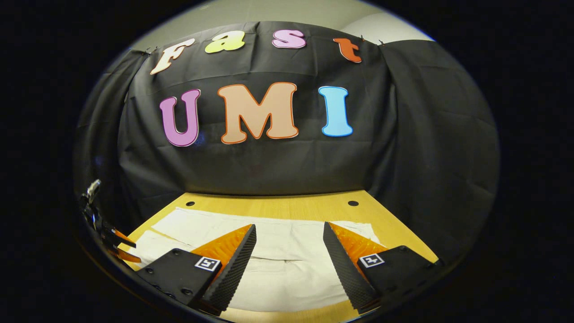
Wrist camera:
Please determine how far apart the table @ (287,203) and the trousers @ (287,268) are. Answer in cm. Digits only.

39

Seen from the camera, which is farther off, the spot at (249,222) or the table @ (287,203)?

table @ (287,203)

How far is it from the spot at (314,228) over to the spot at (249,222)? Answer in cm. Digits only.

25

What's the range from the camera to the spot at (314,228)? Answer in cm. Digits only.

46

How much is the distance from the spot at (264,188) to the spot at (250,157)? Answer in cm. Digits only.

19

